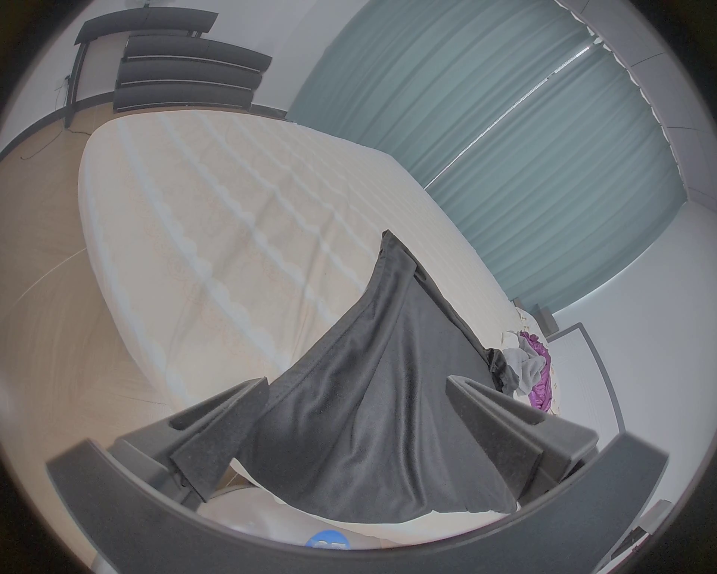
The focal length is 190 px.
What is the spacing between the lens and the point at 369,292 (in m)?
0.265

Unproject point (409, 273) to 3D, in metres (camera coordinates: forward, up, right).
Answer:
(0.344, 0.025, 0.094)

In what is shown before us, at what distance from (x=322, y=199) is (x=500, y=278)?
179.1cm

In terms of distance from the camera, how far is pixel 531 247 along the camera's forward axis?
4.102ft

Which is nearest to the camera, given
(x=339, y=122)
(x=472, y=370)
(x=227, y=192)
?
(x=227, y=192)

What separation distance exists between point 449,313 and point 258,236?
0.371 m

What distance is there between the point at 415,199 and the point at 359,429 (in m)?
0.867

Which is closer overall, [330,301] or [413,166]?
[330,301]

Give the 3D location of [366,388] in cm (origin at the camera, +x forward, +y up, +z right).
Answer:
(18.4, -10.3, 0.9)

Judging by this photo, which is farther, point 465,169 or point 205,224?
point 465,169

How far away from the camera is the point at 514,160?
1029 mm

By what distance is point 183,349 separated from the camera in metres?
0.113

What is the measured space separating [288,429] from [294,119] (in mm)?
2440

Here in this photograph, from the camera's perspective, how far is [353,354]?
197 mm

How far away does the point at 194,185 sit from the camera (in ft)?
0.568

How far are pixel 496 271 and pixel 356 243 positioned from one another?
1.700m

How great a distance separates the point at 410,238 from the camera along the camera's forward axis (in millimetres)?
476

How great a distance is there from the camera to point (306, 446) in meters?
0.118

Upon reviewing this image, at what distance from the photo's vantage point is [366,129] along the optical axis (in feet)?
4.578

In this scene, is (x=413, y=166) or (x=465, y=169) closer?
(x=465, y=169)

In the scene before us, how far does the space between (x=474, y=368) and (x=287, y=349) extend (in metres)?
0.382

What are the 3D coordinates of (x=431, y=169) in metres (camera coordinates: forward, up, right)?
(1.351, 0.941, 0.587)

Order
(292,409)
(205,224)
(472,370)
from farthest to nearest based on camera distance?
1. (472,370)
2. (205,224)
3. (292,409)
